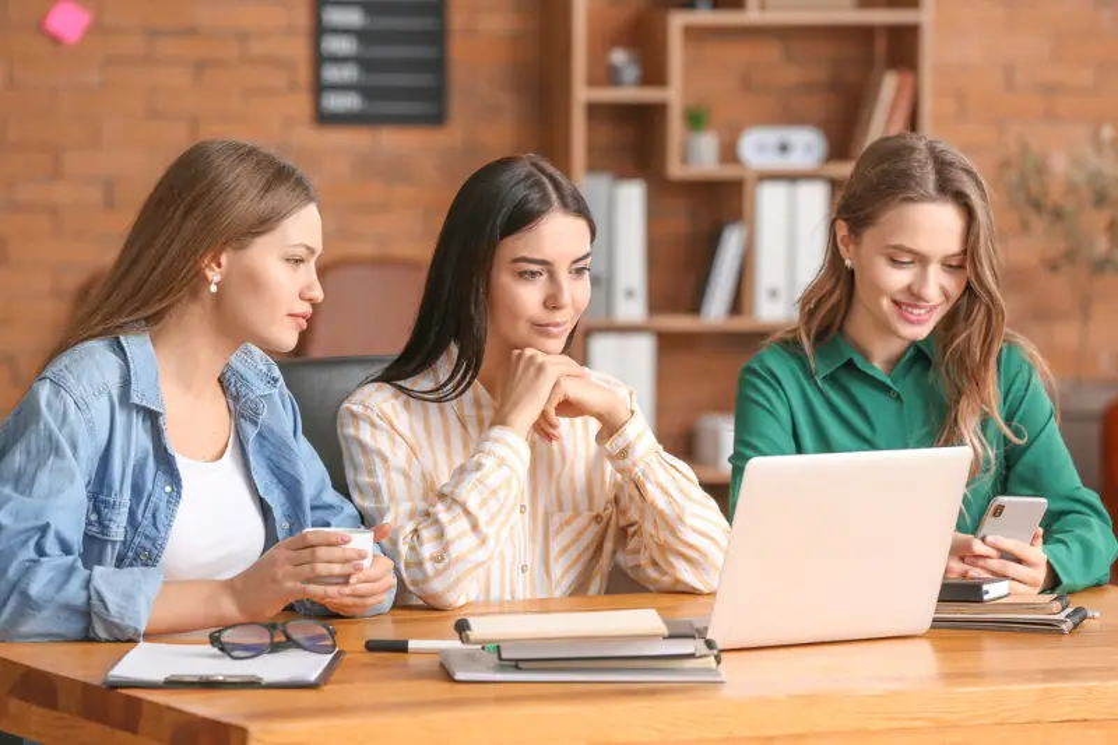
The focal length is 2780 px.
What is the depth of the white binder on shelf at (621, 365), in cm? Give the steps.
Edge pixels: (653, 332), (653, 430)
Actual size ≈ 28.1 cm
Apparent size = 430 − 332 = 98 px
Distance from the camera = focal length × actual size ÷ apparent size = 2780 × 28.1 ÷ 98 = 797.1 cm
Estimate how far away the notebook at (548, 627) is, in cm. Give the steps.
Edge pixels: (455, 631), (663, 621)
Actual size ≈ 20.5 cm
Apparent size = √((663 − 455)² + (631 − 621)²) = 208 px
Distance from the camera = focal length × actual size ÷ apparent size = 2780 × 20.5 ÷ 208 = 274.0 cm
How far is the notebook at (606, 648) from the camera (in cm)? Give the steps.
Edge pixels: (497, 651), (716, 646)
Actual size ≈ 21.9 cm
Apparent size = √((716 − 497)² + (651 − 646)²) = 219 px
Distance from the camera = focal length × actual size ÷ apparent size = 2780 × 21.9 ÷ 219 = 278.0 cm
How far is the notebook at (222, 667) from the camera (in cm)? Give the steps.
Edge pixels: (113, 666), (335, 664)
Actual size ≈ 22.1 cm
Apparent size = √((335 − 113)² + (666 − 664)²) = 222 px
Distance from the camera = focal length × actual size ÷ apparent size = 2780 × 22.1 ÷ 222 = 276.7 cm
